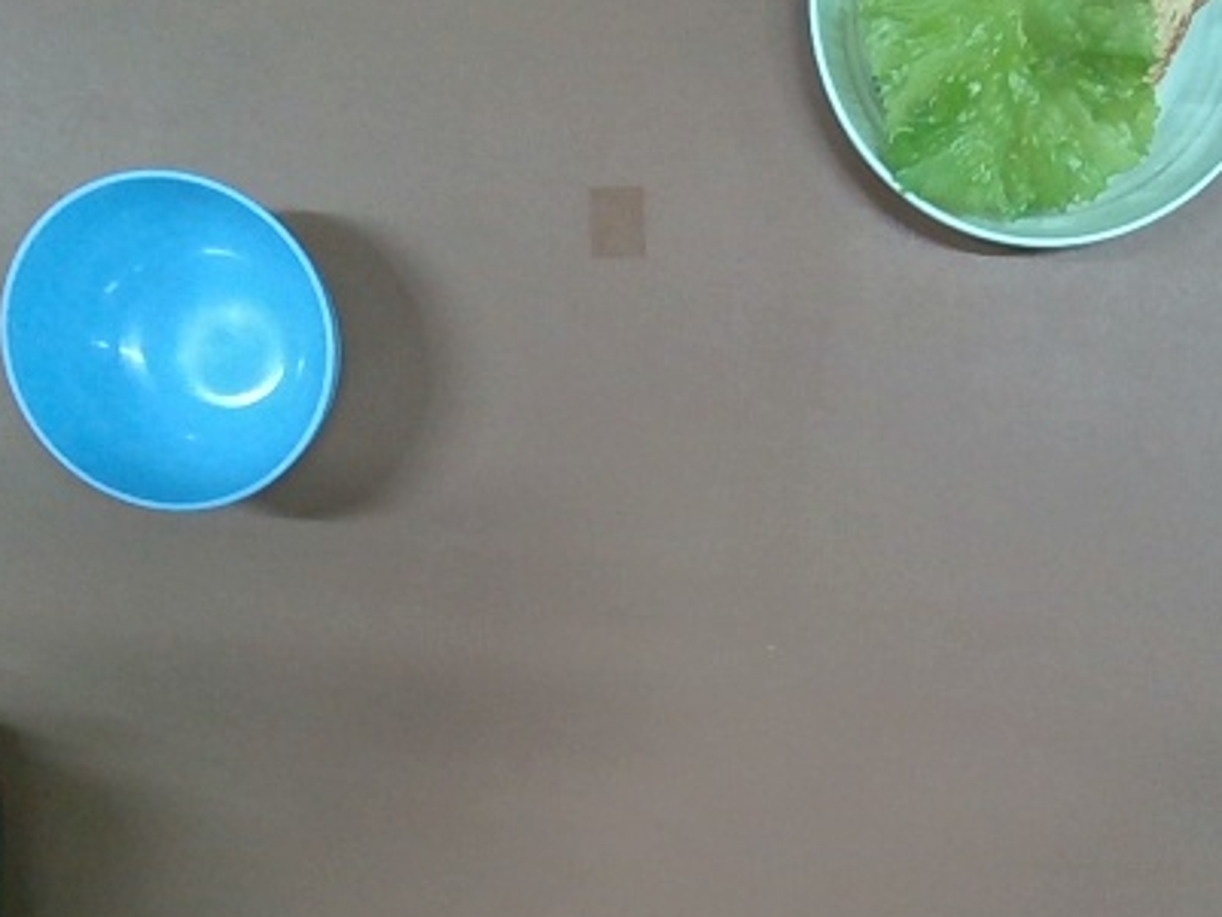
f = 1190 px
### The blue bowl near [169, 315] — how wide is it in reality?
about 13.0 centimetres

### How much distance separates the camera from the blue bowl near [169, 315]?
about 51.5 centimetres

